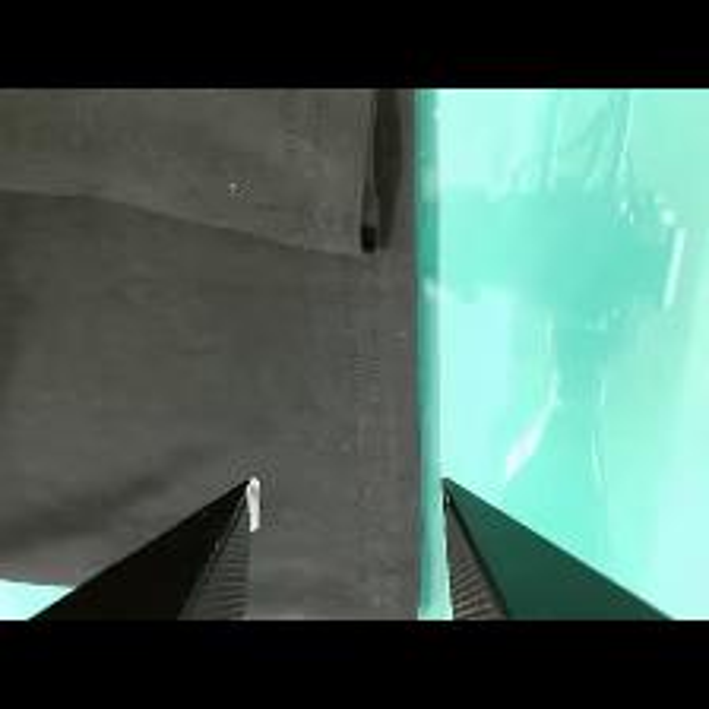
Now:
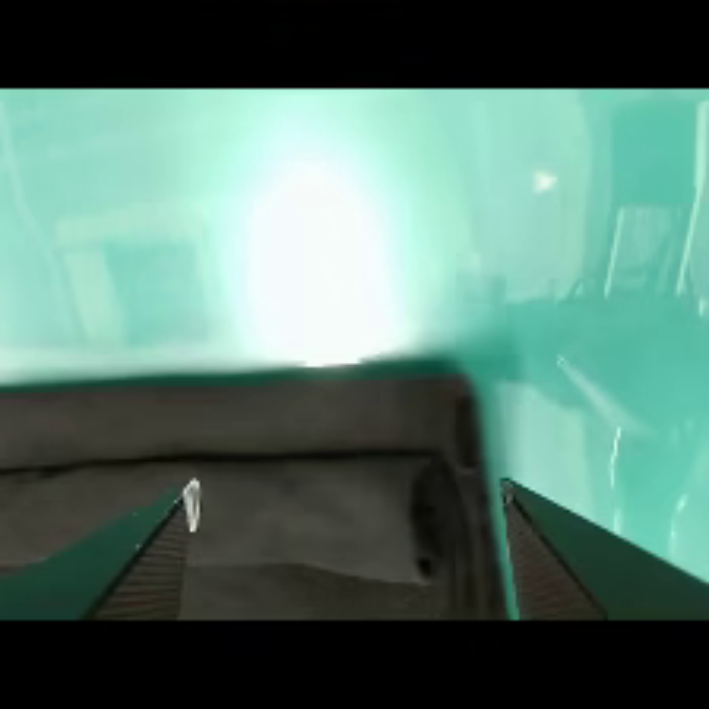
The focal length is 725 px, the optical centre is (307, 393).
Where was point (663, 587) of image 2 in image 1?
on the gripper
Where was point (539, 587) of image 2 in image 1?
on the gripper
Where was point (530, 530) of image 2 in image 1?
on the gripper
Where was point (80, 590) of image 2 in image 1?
on the gripper
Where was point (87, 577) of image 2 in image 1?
on the gripper
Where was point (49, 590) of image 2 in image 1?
on the gripper
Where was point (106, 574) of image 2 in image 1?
on the gripper
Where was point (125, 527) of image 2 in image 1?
on the gripper
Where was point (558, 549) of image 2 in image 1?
on the gripper
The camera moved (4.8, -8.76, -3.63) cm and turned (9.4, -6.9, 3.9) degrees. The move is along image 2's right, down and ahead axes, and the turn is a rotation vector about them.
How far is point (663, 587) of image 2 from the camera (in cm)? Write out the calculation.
Same point in image 1: it moves with the camera, so can't triangulate
Estimated depth: about 11.6 cm
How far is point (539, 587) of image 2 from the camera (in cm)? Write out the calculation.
Same point in image 1: it moves with the camera, so can't triangulate
Estimated depth: about 14.6 cm
